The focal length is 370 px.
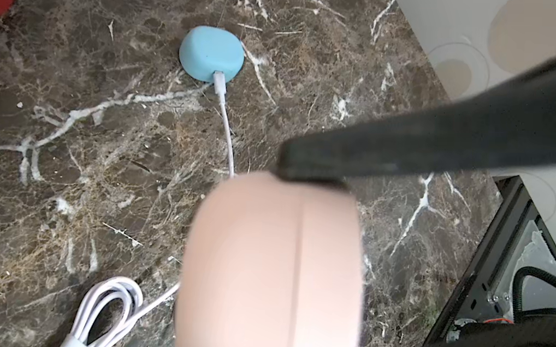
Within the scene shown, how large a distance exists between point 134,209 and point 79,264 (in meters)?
0.06

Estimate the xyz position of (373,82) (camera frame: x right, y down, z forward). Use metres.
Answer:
(0.116, -0.103, 0.512)

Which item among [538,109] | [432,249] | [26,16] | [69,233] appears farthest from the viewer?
[432,249]

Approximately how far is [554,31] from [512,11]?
57 mm

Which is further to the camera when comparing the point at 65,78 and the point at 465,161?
the point at 65,78

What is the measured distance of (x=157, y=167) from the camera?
30.6cm

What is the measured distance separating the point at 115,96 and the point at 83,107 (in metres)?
0.03

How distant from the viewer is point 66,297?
9.29 inches

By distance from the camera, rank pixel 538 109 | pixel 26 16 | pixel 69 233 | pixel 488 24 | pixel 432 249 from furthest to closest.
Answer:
pixel 488 24, pixel 432 249, pixel 26 16, pixel 69 233, pixel 538 109

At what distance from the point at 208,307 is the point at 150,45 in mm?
329

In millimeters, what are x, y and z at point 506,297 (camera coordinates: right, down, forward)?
(315, 168, 551)

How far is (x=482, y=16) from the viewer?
0.61 metres

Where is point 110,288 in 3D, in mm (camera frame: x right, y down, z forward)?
(-122, 78, 243)

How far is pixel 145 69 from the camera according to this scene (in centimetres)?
32.6

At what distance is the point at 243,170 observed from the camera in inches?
14.06

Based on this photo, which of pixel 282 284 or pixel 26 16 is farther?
pixel 26 16

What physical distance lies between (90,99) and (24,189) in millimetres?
87

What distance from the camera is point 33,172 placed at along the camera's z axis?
24.8 cm

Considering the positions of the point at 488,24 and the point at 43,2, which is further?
the point at 488,24

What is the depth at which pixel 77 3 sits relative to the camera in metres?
0.31

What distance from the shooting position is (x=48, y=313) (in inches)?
8.90

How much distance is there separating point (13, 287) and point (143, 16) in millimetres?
244

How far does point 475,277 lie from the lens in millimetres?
520
